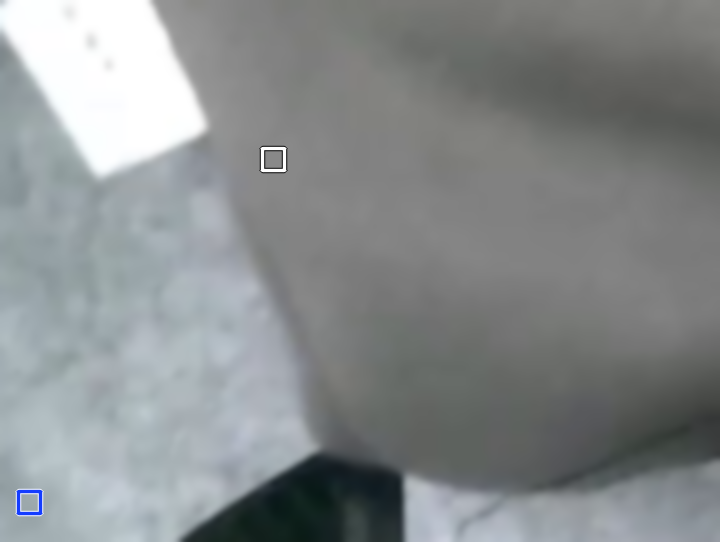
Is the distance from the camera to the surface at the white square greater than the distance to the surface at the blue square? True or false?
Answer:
False
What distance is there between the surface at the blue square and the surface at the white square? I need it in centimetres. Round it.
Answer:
Straight line: 7cm.
